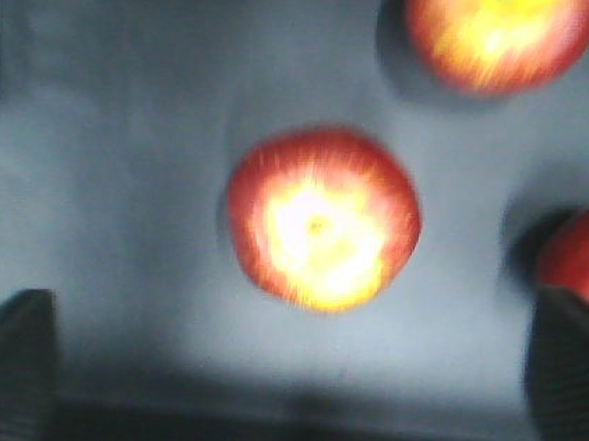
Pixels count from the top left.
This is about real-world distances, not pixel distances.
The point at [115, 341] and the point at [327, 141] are 6.0 inches apart.
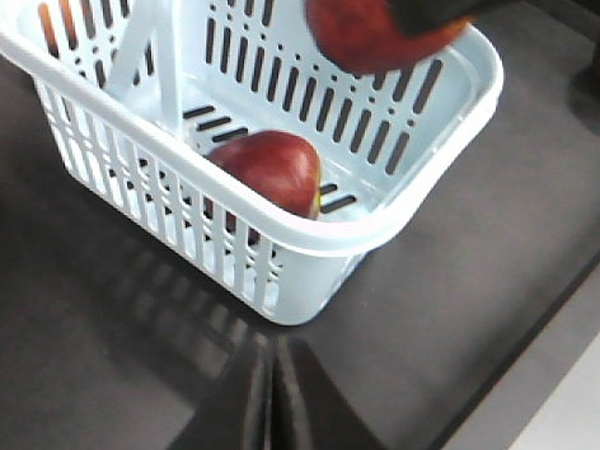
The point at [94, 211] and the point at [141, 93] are 4.3 inches apart.
